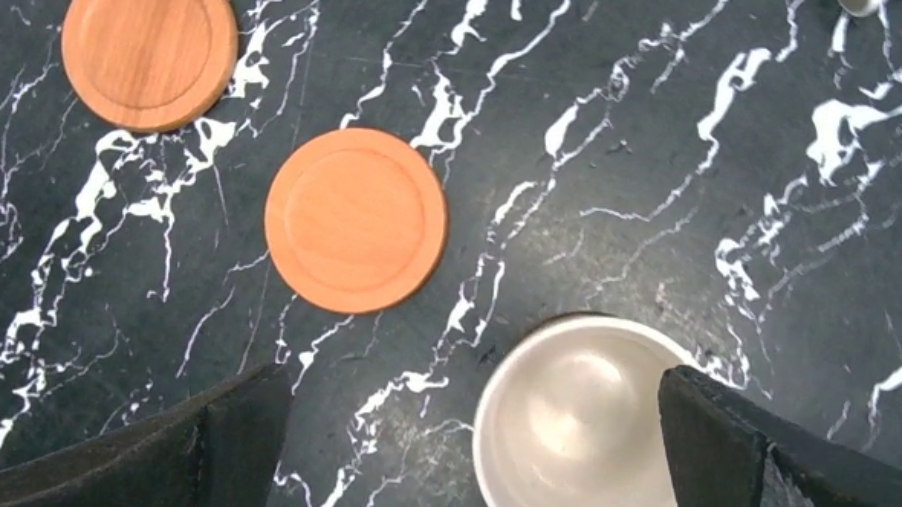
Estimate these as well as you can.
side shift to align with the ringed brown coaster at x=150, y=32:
16.8 cm to the left
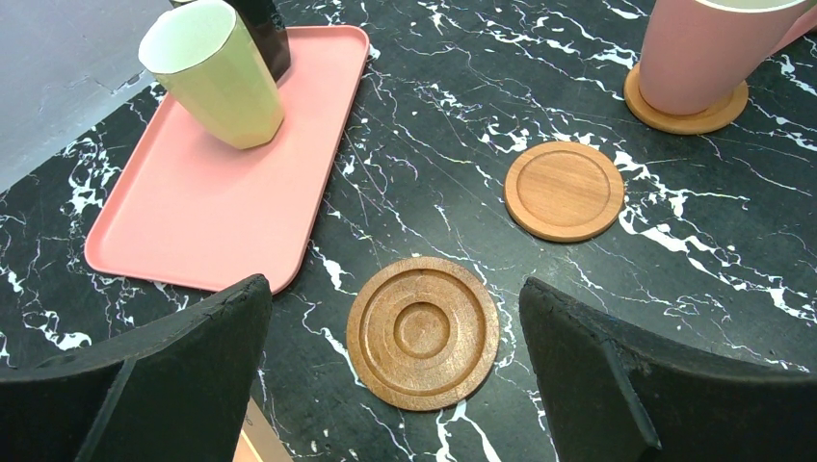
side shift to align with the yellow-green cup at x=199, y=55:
14.9 cm to the left
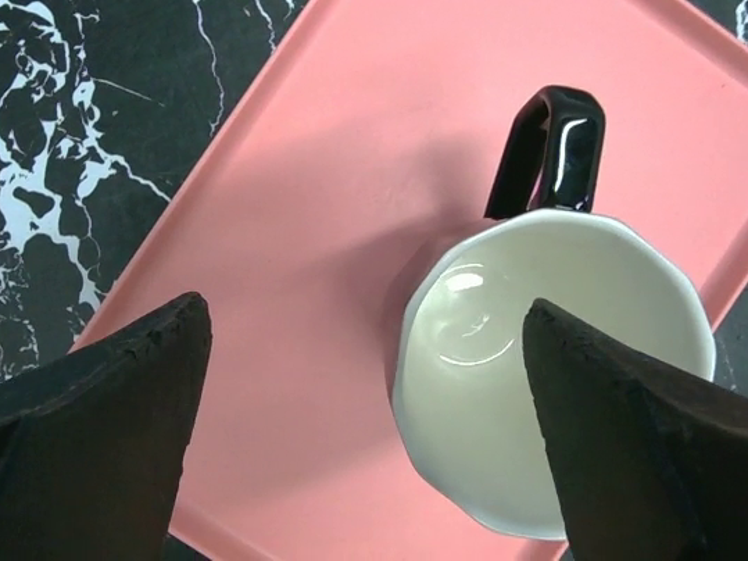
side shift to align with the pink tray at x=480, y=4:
4.8 cm to the right
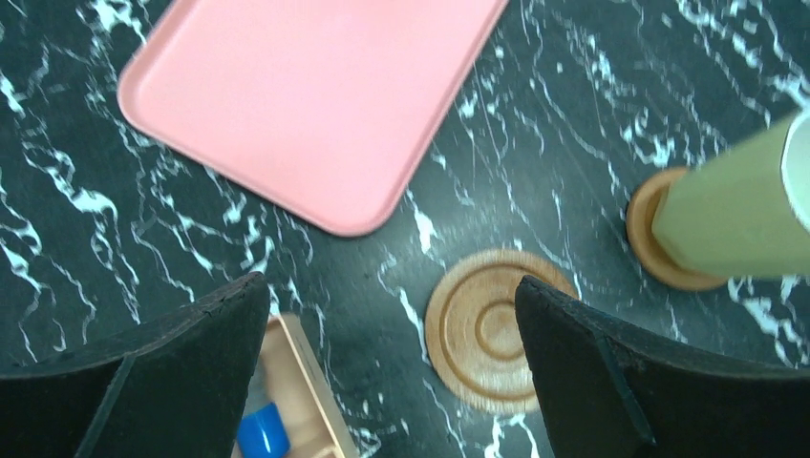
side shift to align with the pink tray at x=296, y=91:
7.4 cm to the left
